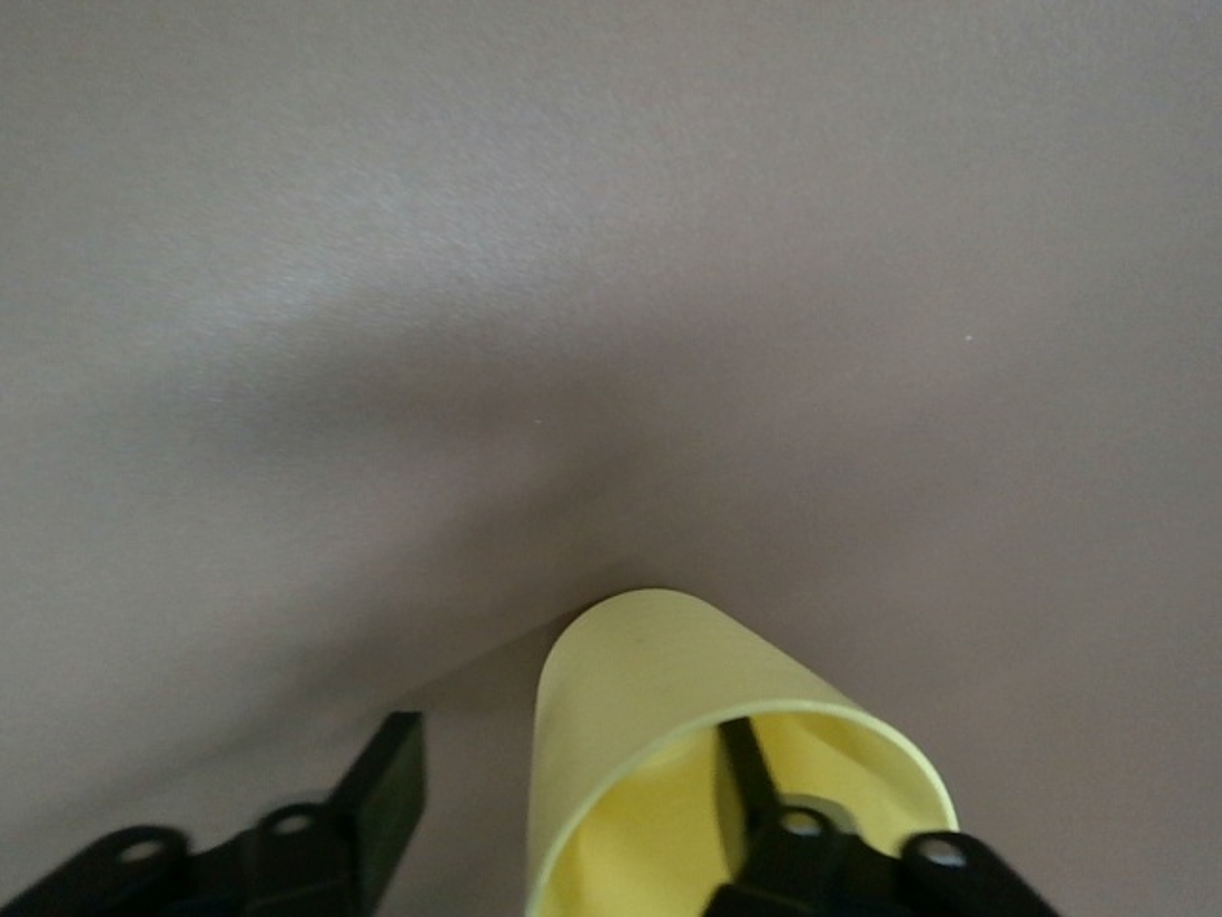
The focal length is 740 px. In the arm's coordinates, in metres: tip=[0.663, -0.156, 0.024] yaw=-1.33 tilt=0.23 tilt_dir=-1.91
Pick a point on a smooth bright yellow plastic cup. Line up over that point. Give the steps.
Smooth bright yellow plastic cup: at (659, 736)
Going straight down, the gripper lands at: (556, 685)
Offset right in the picture ~ 0.009 m
Offset up in the picture ~ 0.029 m, after correcting for the viewing angle (in raw pixels, the point is below the landing spot)
Picture right, in the arm's axes = (cos(yaw), sin(yaw)) = (cos(-1.33), sin(-1.33)) = (0.238, -0.971)
Picture up, in the arm's axes = (-sin(yaw), cos(yaw)) = (0.971, 0.238)
Move = offset right * picture right + offset up * picture up = 0.009 * (0.238, -0.971) + 0.029 * (0.971, 0.238) = (0.030, -0.002) m
New position = tip + move = (0.663, -0.156) + (0.030, -0.002) = (0.693, -0.158) m
Length of the move = sqrt(0.030**2 + (-0.002)**2) = 0.030 m
Already lined up (within 0.02 m)? 0.030 >= 0.02, so no
